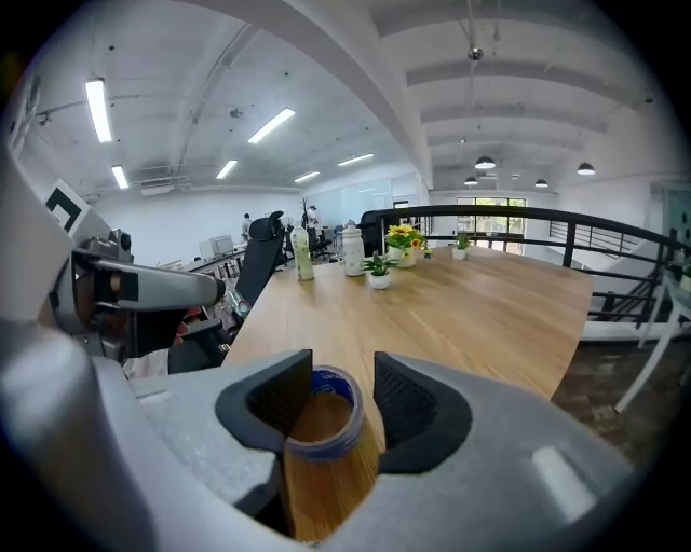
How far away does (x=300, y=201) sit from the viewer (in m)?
6.051

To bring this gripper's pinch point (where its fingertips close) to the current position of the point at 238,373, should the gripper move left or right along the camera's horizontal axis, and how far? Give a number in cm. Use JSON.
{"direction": "left", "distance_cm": 3.9}

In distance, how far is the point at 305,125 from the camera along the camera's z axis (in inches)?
124.22

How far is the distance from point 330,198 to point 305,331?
607.9 centimetres

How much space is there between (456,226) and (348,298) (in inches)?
275.01

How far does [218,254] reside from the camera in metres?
1.853

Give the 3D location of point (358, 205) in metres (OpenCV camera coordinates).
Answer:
(0.523, -2.389, 5.395)

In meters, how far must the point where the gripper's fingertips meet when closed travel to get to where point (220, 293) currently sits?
0.096

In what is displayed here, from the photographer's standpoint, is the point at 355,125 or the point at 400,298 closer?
the point at 400,298

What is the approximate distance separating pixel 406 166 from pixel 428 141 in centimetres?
102.3

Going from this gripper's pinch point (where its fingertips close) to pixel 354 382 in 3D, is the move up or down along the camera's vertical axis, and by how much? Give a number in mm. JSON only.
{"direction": "down", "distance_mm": 57}

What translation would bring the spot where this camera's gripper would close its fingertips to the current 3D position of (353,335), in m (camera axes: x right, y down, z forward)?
(0.024, 0.057, 0.173)

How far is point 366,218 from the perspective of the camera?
168.0 centimetres

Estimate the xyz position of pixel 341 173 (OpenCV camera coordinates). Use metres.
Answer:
(-0.075, -3.577, 5.229)

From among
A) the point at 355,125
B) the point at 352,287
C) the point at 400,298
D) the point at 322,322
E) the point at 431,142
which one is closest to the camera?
the point at 322,322

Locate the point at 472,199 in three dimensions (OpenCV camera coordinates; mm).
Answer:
(4734, -2743, 4811)

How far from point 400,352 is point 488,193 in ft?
24.248

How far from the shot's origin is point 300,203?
6056mm

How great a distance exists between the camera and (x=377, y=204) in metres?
5.192

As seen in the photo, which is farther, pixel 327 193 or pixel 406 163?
pixel 327 193

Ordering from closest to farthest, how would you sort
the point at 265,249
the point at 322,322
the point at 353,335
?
the point at 353,335 < the point at 322,322 < the point at 265,249

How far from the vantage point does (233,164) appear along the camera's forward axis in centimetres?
321.2

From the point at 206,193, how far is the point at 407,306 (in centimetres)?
646.2

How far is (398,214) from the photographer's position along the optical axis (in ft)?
3.915

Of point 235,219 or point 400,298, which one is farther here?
point 235,219

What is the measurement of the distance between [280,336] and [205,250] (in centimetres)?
226.8

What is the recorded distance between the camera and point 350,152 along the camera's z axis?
15.123 ft
